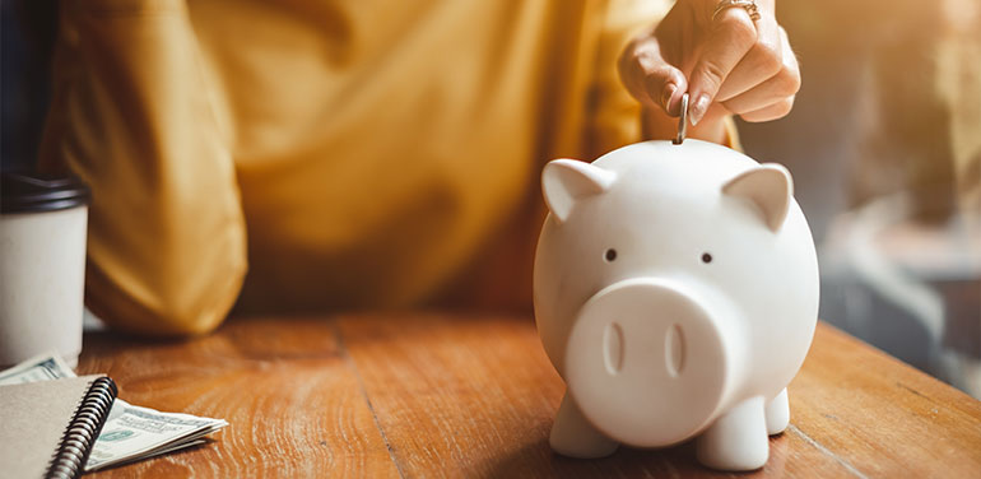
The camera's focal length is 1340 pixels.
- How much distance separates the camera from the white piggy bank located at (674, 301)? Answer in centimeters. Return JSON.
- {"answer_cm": 57.4}
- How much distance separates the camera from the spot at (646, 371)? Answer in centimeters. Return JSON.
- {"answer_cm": 58.3}
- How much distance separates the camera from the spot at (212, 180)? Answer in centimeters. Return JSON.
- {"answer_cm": 86.1}
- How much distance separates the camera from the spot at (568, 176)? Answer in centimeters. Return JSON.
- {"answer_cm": 61.2}
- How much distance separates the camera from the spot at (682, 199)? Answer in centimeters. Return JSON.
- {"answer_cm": 59.3}
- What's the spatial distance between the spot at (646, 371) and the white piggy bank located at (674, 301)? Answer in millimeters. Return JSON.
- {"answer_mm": 34}
